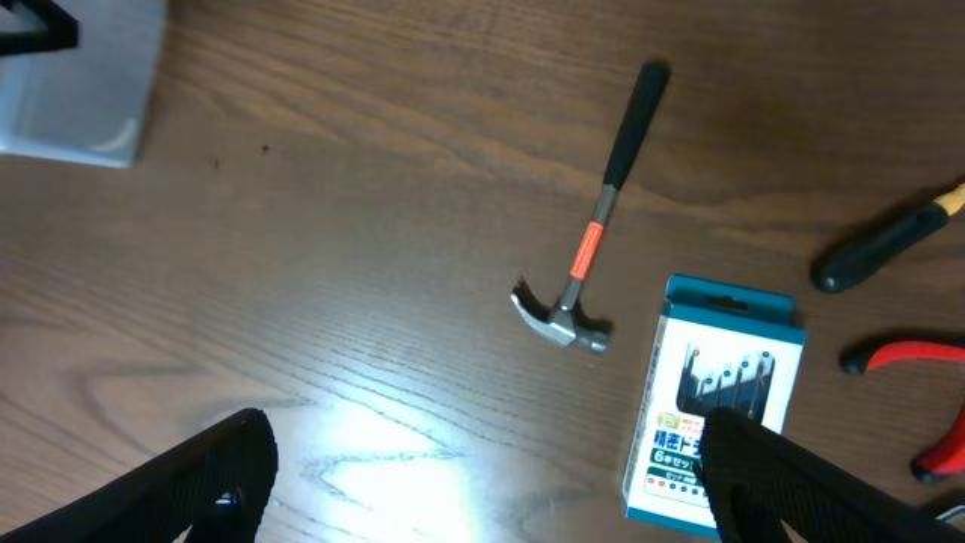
Q1. What's the forward offset of the black-handled screwdriver at (882,249) from the fingertips along the tool axis (centimeters)?
A1. ~18.6 centimetres

Q2. What's the remaining forward stroke to the small hammer at (596,227) (centimeters)?
A2. ~21.3 centimetres

Q3. How far left or right of the fingertips is the black-handled screwdriver at (882,249) (centimeters)?
A3. right by 22.9 centimetres

Q4. Is the gripper currently to the right of the small hammer at (596,227), so that it must move left?
A4. no

